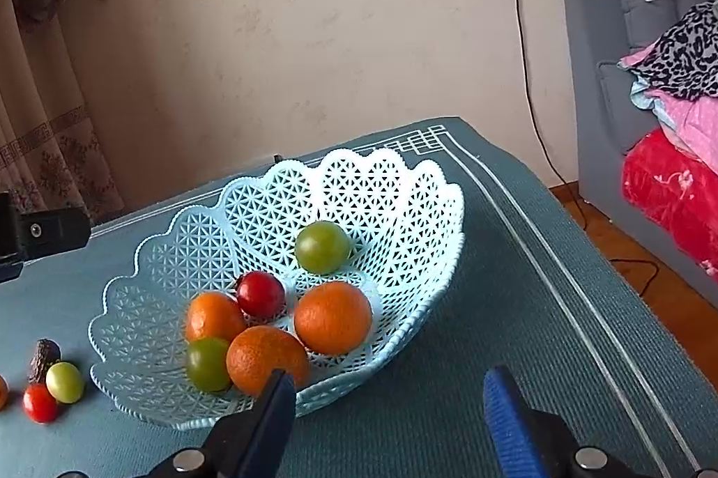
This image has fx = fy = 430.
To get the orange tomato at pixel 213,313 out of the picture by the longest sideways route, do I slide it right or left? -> right
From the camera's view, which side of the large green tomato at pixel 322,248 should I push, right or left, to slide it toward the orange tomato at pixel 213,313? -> right
